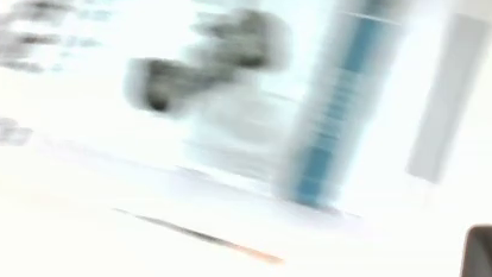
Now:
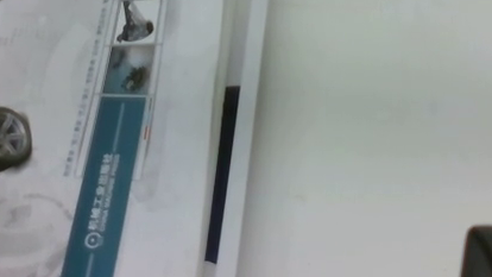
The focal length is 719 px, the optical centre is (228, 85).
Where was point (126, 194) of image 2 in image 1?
[363, 112]
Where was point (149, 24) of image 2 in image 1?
out of view
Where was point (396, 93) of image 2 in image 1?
out of view
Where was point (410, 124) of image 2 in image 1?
out of view
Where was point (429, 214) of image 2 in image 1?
out of view
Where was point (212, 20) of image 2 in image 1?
out of view
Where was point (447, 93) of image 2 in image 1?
out of view
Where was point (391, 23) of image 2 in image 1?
out of view
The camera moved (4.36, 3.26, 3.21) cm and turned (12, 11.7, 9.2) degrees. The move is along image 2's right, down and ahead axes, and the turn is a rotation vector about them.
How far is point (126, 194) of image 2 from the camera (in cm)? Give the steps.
In image 1: (363, 112)
Lens distortion: small
With the camera's turn undone = (363, 112) rotated by (-12, -11.7, -9.2) degrees = (231, 254)
Parallax in x = 231 - 126 = 105 px
Pixels from centre = 231 - 228 = 3 px
Depth = (focal length * move right - pixels from centre * move ahead) / parallax = (719 * 4.36 - 3 * 3.21) / 105 = (3134.84 - 9.63) / 105 = 3125.21 / 105 = 29.8 cm
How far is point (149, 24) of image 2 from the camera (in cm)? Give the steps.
In image 1: out of view, so can't triangulate
Depth ≈ 34.2 cm
